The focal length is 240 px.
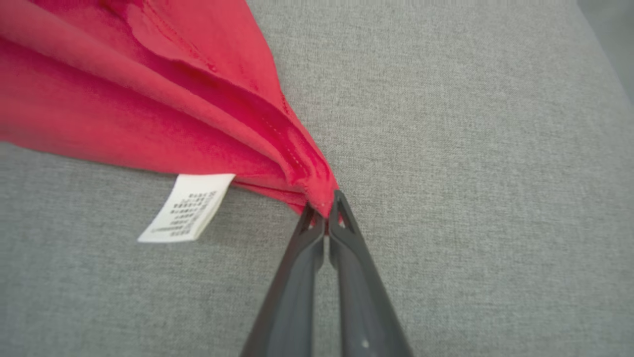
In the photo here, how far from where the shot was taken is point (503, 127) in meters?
0.147

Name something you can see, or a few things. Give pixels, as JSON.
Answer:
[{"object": "white care label", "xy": [188, 206]}]

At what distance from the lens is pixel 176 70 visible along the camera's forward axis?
0.127 metres

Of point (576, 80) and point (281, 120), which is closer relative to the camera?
point (281, 120)

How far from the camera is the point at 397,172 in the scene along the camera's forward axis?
5.14 inches

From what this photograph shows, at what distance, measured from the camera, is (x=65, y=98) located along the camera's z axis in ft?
0.397

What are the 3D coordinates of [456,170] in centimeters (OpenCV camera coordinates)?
(7.7, -0.4, 13.4)

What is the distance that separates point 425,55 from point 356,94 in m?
0.060

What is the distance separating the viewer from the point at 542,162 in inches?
5.59

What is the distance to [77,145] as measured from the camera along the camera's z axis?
116 millimetres

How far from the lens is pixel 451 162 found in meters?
0.136

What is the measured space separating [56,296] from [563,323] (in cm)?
24.0

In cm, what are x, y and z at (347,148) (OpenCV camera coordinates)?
(1.7, -1.6, 13.2)

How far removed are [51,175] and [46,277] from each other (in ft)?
0.162

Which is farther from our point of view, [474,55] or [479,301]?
[474,55]

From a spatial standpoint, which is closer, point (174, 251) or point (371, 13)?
point (174, 251)

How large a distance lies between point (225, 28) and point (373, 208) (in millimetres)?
129

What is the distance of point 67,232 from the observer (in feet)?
0.359
